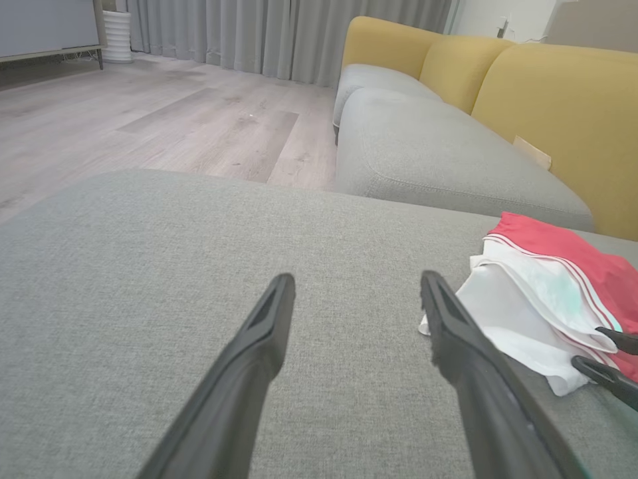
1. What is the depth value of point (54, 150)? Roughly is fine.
Roughly 51 inches.
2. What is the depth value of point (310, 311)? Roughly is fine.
Roughly 10 inches.
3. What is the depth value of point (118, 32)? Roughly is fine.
Roughly 107 inches.
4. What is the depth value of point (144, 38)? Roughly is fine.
Roughly 134 inches.
